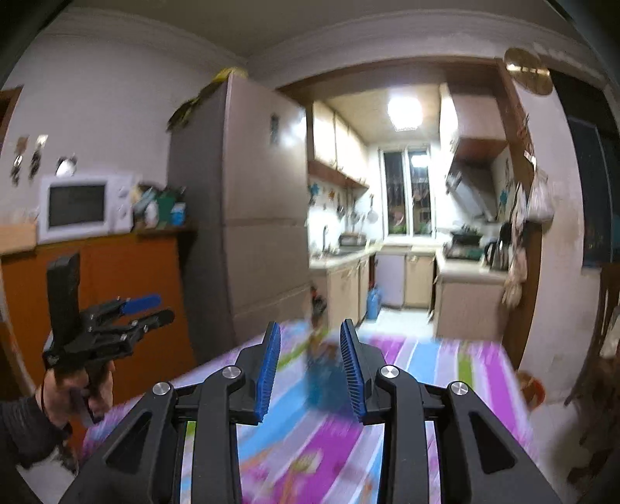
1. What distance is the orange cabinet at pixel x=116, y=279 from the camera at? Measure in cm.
68.2
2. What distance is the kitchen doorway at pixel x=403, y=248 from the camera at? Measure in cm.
284.3
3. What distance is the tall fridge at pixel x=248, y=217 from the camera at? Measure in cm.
93.7
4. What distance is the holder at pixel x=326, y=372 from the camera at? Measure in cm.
37.2
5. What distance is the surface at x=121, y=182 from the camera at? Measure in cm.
68.4
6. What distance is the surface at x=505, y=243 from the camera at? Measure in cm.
100.7
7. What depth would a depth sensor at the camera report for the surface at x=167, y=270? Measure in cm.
88.6
